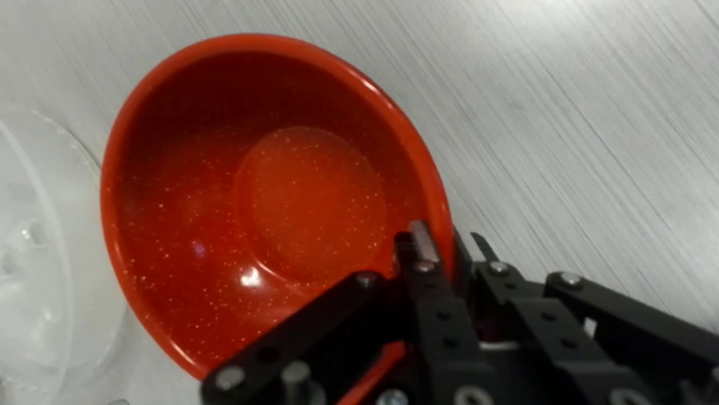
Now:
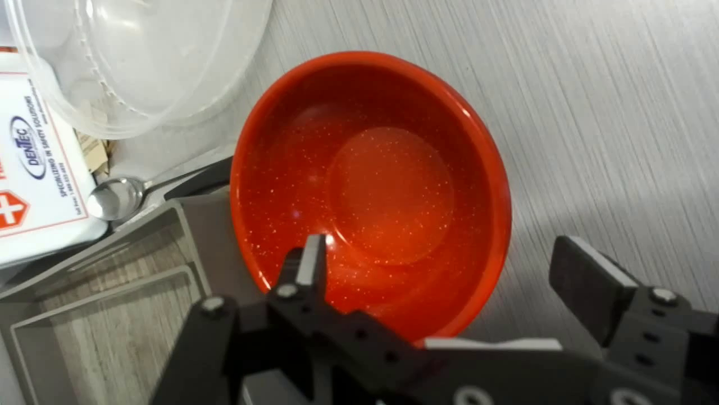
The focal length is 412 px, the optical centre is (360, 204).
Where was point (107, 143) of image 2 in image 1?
out of view
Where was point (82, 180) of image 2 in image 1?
out of view
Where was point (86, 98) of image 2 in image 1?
out of view
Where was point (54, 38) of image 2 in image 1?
out of view
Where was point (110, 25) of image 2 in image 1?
out of view
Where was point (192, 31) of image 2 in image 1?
[58, 294]
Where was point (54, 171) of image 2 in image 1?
out of view
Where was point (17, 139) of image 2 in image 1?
out of view
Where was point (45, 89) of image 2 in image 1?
out of view
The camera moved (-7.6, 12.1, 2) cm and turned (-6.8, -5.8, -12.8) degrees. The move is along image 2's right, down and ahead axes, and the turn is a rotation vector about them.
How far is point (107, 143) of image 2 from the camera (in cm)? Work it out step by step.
Same point in image 1: out of view, so can't triangulate
Depth ≈ 41.0 cm
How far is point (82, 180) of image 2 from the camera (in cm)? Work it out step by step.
Same point in image 1: out of view, so can't triangulate
Depth ≈ 42.1 cm
